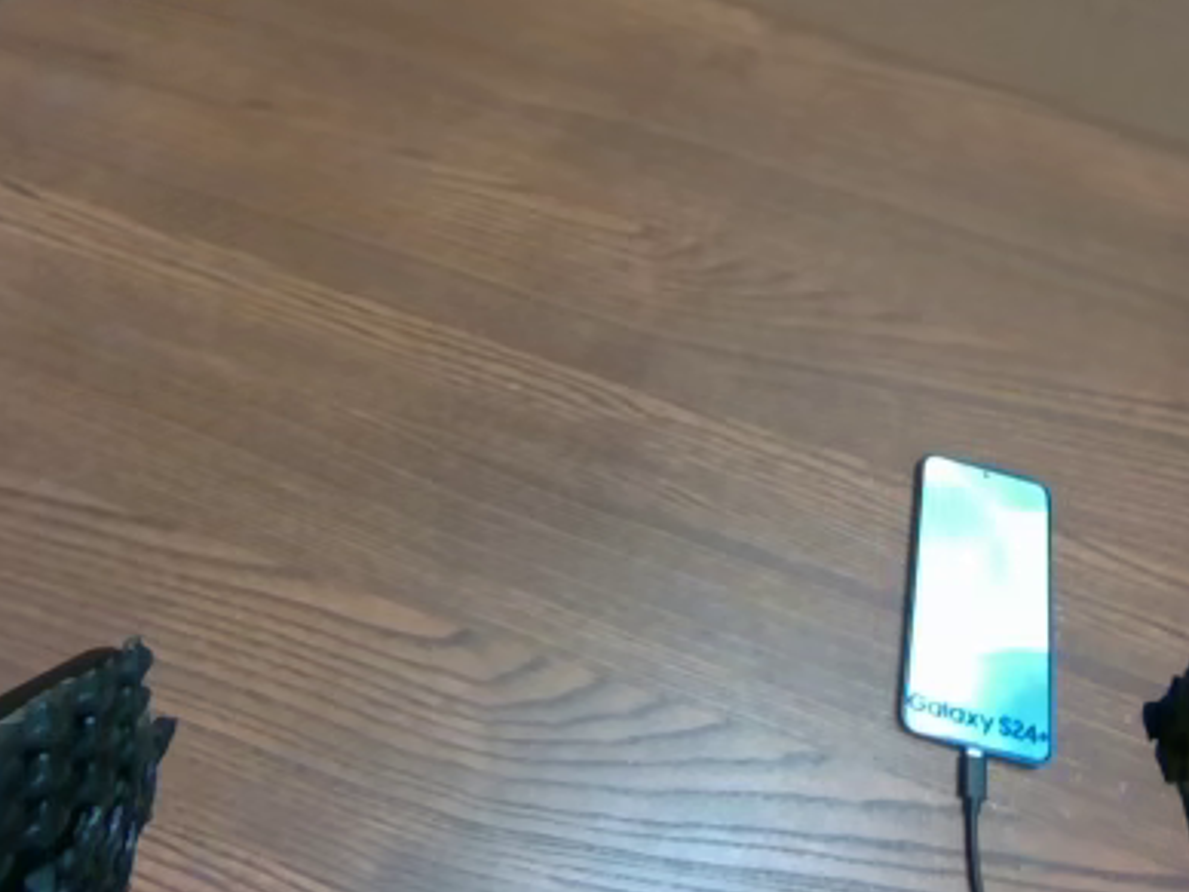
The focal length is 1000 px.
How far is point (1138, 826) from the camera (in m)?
0.475
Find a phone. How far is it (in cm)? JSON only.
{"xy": [979, 580], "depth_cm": 52.7}
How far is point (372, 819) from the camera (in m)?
0.428
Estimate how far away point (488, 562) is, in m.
0.500
